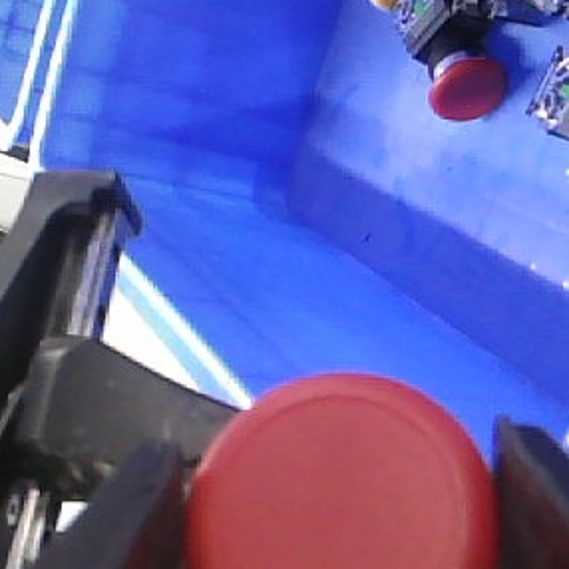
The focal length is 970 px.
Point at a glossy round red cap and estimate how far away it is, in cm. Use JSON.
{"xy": [343, 530], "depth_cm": 10.3}
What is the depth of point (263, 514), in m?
0.10
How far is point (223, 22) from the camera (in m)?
0.52
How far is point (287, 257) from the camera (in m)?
0.48
